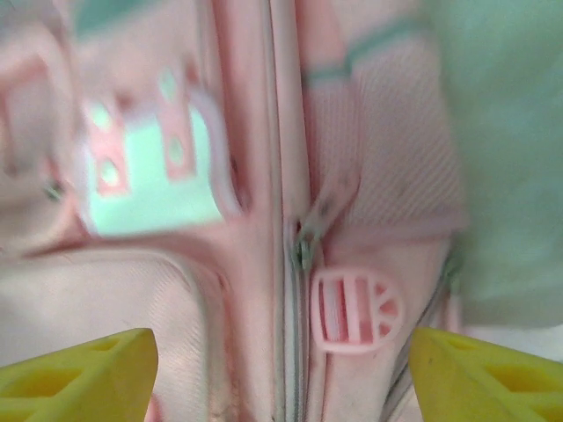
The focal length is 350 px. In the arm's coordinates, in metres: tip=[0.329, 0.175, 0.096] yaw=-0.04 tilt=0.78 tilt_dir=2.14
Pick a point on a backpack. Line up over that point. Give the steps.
Backpack: at (241, 156)
Going straight down, the gripper lands at: (343, 323)
Offset right in the image ≈ -0.041 m
Offset up in the image ≈ 0.071 m
Image right, in the arm's axes = (cos(yaw), sin(yaw)) = (cos(-0.04), sin(-0.04)) = (0.999, -0.040)
Image up, in the arm's axes = (-sin(yaw), cos(yaw)) = (0.040, 0.999)
Move = offset right * image right + offset up * image up = -0.041 * (0.999, -0.040) + 0.071 * (0.040, 0.999) = (-0.038, 0.073) m
New position = tip + move = (0.329, 0.175) + (-0.038, 0.073) = (0.291, 0.248) m
Distance to move = sqrt((-0.038)^2 + 0.073^2) = 0.082 m
Already lined up (within 0.02 m)? 0.082 >= 0.02, so no
